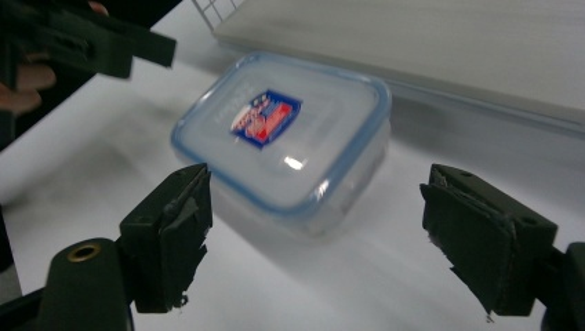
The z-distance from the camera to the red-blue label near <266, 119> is 17 cm.
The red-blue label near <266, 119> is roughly 3 cm across.
